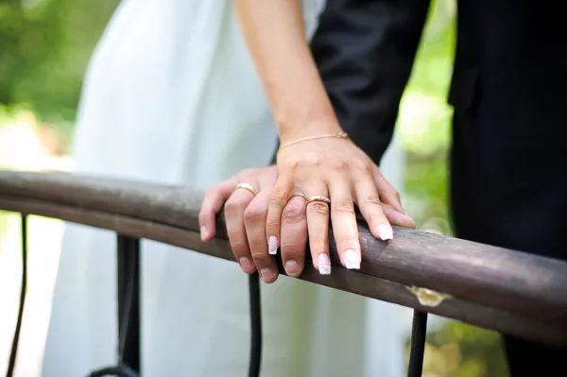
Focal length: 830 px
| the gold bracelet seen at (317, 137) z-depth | 69.2 centimeters |
